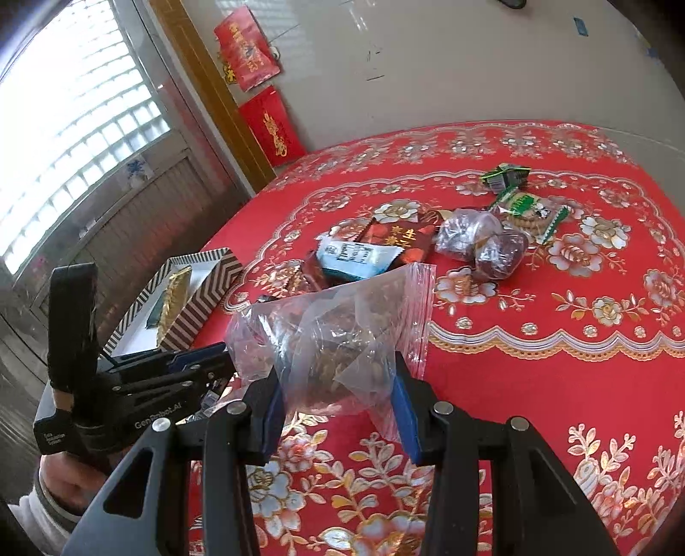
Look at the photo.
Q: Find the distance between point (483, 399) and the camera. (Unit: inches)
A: Maybe 5.1 in.
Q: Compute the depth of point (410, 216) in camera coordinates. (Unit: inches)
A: The camera is 11.2 in from point (410, 216).
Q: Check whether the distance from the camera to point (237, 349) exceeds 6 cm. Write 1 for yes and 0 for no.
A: 1
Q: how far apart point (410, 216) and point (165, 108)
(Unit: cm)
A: Around 77.9 cm.
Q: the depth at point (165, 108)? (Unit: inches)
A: Its depth is about 20.1 in.
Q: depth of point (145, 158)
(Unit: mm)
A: Looks like 501 mm.
